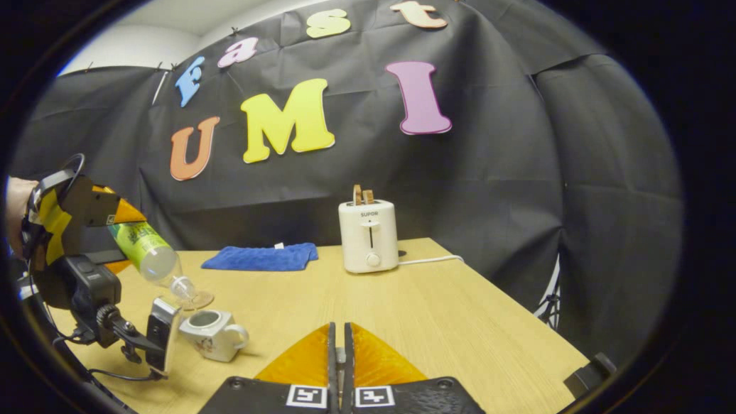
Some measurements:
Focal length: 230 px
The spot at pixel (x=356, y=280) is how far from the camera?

About 44.8 centimeters.

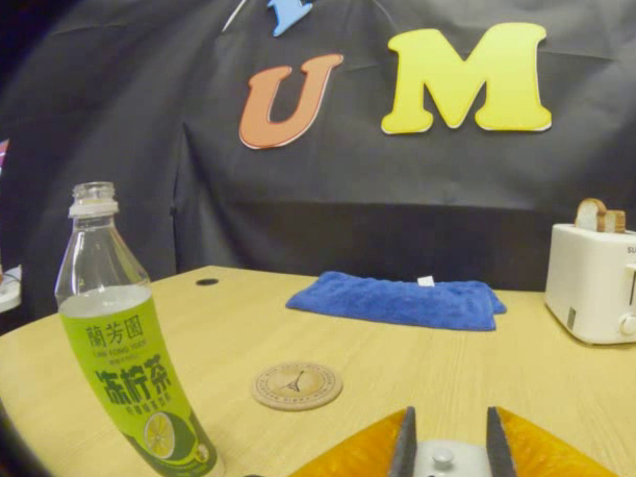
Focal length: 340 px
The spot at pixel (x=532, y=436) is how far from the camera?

About 8.0 centimeters.

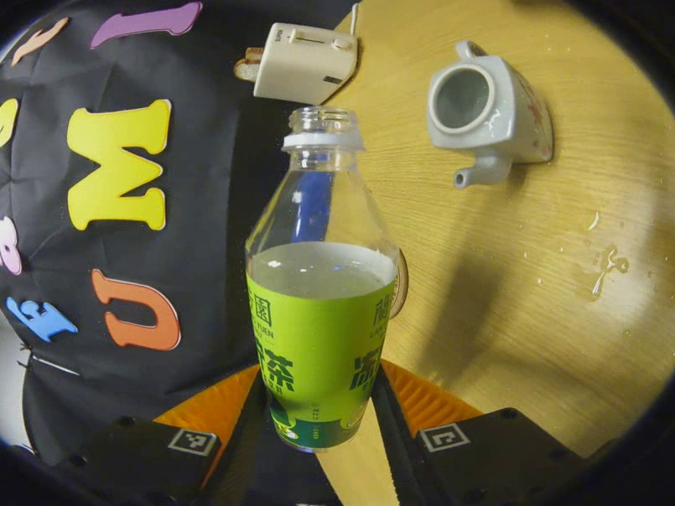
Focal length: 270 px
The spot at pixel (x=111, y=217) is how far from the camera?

About 44.5 centimeters.

